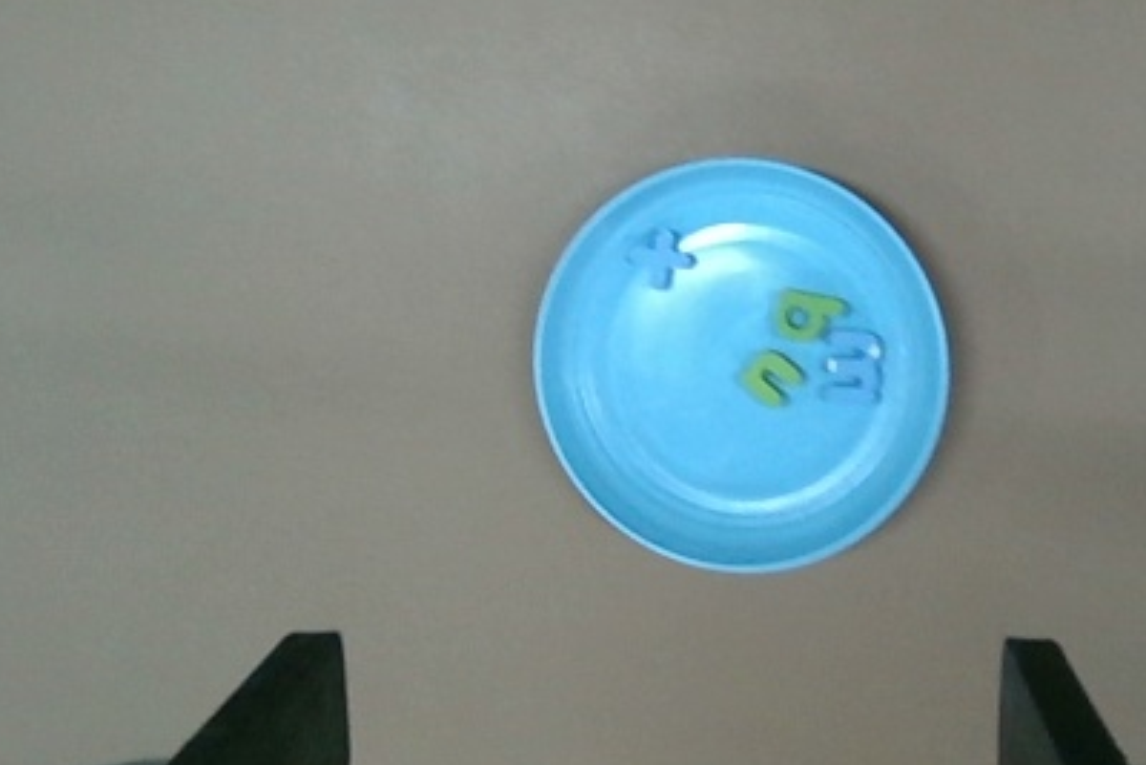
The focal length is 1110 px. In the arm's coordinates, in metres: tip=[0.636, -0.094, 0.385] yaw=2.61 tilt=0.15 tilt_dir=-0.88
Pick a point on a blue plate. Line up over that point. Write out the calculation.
Blue plate: pixel (743, 353)
Where the gripper would land: (831, 377)
Offset right in the image ~ -0.042 m
Offset up in the image ~ 0.011 m
Image right, in the arm's axes = (cos(yaw), sin(yaw)) = (cos(2.61), sin(2.61)) = (-0.862, 0.507)
Image up, in the arm's axes = (-sin(yaw), cos(yaw)) = (-0.507, -0.862)
Move = offset right * image right + offset up * image up = -0.042 * (-0.862, 0.507) + 0.011 * (-0.507, -0.862) = (0.031, -0.031) m
Target = tip + move = (0.636, -0.094) + (0.031, -0.031) = (0.667, -0.125) m
Length of the move = sqrt(0.031**2 + (-0.031)**2) = 0.044 m
Lined up to begin with (within 0.02 m)? 0.044 >= 0.02, so no
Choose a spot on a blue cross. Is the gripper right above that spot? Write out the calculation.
Blue cross: pixel (654, 256)
Where the gripper would land: (831, 377)
Offset right in the image ~ -0.085 m
Offset up in the image ~ 0.060 m
Image right, in the arm's axes = (cos(yaw), sin(yaw)) = (cos(2.61), sin(2.61)) = (-0.862, 0.507)
Image up, in the arm's axes = (-sin(yaw), cos(yaw)) = (-0.507, -0.862)
Move = offset right * image right + offset up * image up = -0.085 * (-0.862, 0.507) + 0.060 * (-0.507, -0.862) = (0.043, -0.095) m
Target = tip + move = (0.636, -0.094) + (0.043, -0.095) = (0.679, -0.189) m
Length of the move = sqrt(0.043**2 + (-0.095)**2) = 0.104 m
Lined up (within 0.02 m)? 0.104 >= 0.02, so no
